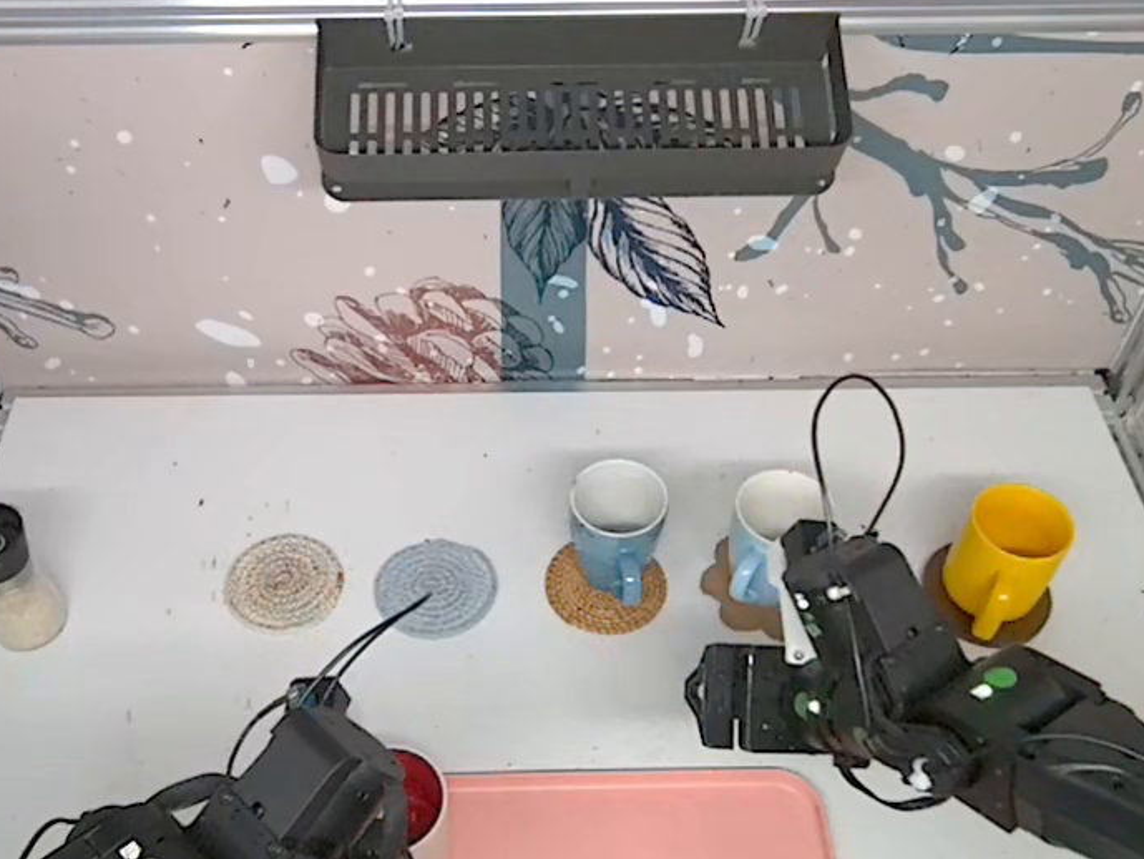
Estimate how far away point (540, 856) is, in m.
0.91
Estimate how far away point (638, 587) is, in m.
0.97
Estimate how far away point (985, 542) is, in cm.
97.5
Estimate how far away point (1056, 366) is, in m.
1.28
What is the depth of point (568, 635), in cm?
105.2
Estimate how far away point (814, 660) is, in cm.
66.8
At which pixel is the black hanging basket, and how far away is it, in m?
(573, 112), 1.073 m
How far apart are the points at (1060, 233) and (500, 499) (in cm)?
58.8
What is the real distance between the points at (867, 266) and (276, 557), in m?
0.63
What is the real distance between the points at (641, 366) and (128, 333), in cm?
52.8
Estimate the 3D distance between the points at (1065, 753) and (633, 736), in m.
0.46
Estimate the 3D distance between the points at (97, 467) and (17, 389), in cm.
15.5
